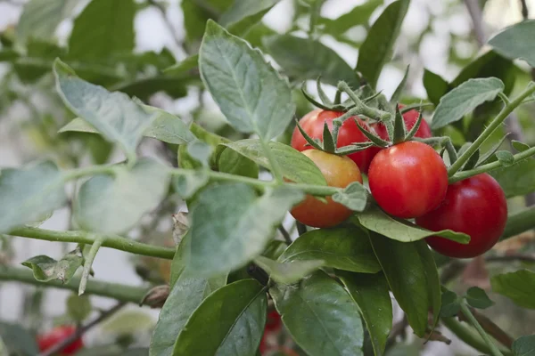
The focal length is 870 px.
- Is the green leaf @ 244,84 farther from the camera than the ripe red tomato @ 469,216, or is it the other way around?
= ripe red tomato
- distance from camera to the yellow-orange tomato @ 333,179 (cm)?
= 29.7
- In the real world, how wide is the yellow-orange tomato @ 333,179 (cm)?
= 2.6
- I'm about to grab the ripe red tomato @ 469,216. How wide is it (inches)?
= 1.3
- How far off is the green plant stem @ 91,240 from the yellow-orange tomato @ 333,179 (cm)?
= 8.8
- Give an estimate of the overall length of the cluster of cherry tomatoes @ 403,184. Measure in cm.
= 7.9
